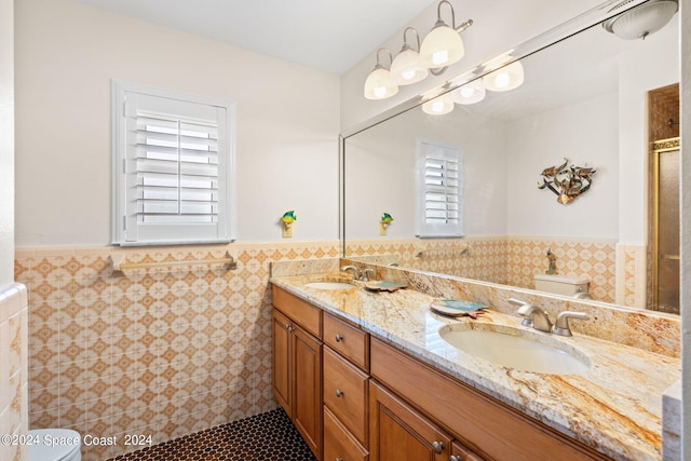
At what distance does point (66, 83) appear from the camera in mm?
1678

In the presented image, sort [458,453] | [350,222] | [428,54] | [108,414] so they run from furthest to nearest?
[350,222] → [108,414] → [428,54] → [458,453]

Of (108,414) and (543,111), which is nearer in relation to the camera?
(543,111)

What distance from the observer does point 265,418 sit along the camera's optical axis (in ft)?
7.00

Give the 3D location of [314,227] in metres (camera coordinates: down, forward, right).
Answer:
(-0.02, 2.39, -0.23)

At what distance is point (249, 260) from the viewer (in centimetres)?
216

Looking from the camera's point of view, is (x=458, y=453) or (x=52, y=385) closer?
(x=458, y=453)

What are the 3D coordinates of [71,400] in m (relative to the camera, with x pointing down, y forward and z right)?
(0.88, 1.69, -1.43)

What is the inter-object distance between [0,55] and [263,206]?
159cm

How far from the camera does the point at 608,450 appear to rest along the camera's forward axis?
0.56m

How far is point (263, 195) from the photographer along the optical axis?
220cm

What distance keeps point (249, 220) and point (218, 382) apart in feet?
3.45

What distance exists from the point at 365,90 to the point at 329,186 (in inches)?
29.8

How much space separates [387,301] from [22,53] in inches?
85.1

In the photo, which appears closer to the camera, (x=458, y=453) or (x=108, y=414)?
(x=458, y=453)

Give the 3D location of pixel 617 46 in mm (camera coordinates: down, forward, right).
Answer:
(-591, 1042, 875)

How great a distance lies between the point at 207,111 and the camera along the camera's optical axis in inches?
79.2

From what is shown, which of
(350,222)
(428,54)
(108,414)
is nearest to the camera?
(428,54)

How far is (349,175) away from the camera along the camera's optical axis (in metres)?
2.44

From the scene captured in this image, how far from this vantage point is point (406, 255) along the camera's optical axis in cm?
199

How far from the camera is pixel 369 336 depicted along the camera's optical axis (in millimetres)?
1232

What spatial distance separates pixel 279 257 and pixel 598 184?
1.79 meters

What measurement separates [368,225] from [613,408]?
1.72m
